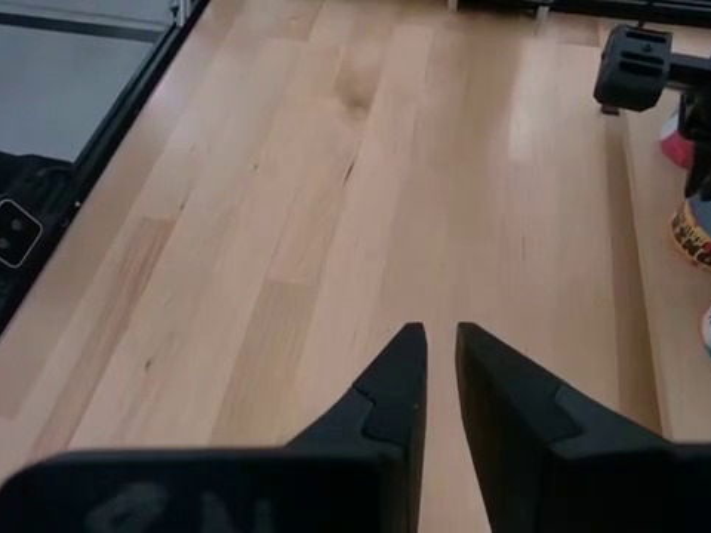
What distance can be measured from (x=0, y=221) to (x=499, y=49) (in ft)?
1.636

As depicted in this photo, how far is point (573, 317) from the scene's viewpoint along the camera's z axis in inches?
14.21

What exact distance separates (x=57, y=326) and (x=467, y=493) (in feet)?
1.095

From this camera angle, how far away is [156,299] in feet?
1.308

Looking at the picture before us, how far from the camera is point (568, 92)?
48.3 cm

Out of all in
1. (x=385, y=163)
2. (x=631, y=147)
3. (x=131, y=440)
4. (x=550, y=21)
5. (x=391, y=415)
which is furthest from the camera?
(x=550, y=21)

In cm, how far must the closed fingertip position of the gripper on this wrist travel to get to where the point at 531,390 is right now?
3.9

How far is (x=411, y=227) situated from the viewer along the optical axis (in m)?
0.415

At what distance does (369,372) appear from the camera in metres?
0.077

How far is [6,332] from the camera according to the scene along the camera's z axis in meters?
0.395

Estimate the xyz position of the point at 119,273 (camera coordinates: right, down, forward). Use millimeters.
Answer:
(-194, 5, 414)

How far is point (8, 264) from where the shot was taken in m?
0.399

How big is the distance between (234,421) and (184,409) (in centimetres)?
3.8

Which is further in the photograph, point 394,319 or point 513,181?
point 513,181

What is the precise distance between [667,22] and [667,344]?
0.443m

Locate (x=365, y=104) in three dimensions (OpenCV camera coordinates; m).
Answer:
(0.011, -0.167, 0.494)

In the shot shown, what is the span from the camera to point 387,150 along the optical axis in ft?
1.513

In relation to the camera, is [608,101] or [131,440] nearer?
[608,101]

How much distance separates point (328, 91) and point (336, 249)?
197 millimetres

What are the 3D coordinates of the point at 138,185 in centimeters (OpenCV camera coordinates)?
(-19.9, -7.5, 46.0)

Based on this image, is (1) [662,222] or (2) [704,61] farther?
(1) [662,222]

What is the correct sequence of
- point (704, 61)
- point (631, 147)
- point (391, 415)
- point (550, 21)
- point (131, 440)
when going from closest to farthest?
1. point (391, 415)
2. point (704, 61)
3. point (131, 440)
4. point (631, 147)
5. point (550, 21)

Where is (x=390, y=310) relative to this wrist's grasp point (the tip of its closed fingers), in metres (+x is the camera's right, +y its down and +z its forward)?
(0.008, 0.016, 0.270)

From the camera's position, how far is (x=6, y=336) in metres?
0.394

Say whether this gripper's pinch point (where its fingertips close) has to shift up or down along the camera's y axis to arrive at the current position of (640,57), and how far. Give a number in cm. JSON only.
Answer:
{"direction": "up", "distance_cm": 13.4}

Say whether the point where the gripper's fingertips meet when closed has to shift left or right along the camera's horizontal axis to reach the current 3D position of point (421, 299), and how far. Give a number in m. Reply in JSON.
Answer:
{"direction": "right", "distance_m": 0.033}

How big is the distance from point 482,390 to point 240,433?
0.291 m
